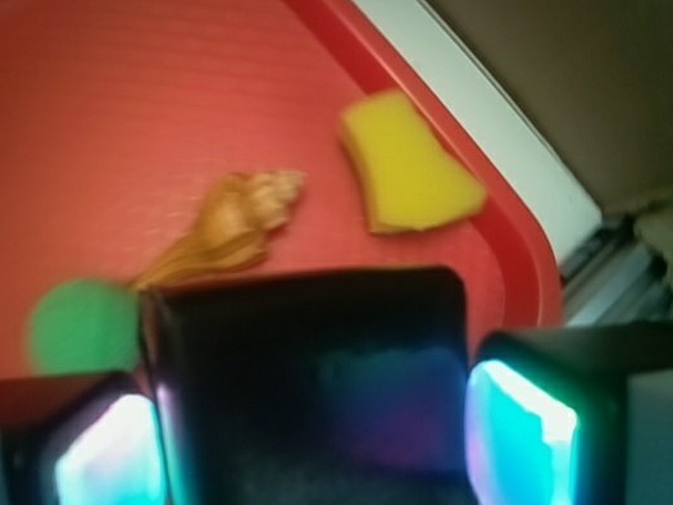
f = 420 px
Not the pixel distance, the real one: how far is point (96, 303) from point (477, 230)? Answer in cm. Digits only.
16.1
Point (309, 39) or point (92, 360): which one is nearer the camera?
point (92, 360)
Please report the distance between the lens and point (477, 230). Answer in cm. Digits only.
19.7
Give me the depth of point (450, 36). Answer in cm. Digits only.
20.7
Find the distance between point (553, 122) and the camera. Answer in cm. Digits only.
20.3
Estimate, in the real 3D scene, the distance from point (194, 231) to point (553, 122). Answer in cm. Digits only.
17.3
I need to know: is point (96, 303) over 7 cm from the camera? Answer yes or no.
Yes.
